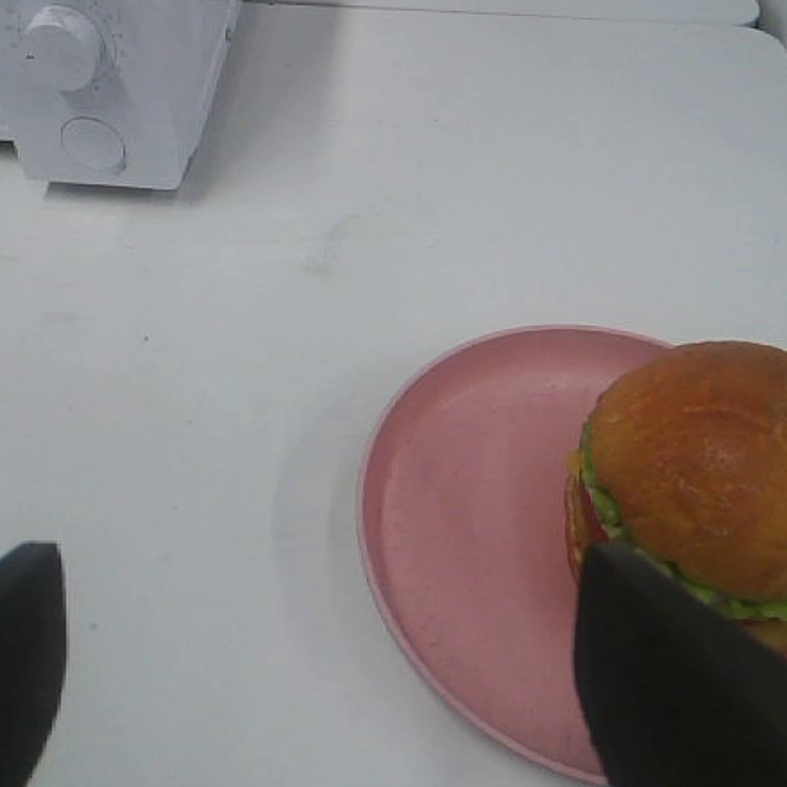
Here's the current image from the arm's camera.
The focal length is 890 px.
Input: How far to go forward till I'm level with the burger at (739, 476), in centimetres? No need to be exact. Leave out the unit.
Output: 15
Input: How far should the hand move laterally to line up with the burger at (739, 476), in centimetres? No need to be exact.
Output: 13 to the right
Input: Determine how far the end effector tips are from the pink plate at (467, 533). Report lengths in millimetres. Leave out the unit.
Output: 277
